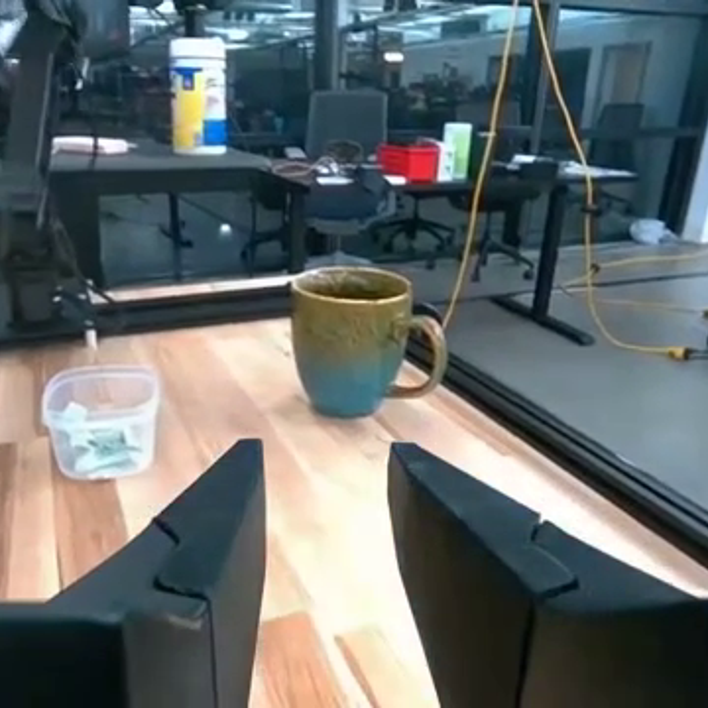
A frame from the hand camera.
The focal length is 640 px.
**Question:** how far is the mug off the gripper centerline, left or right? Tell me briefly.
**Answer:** Roughly 51 mm to the right.

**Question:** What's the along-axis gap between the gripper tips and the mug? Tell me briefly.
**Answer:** 380 mm more.

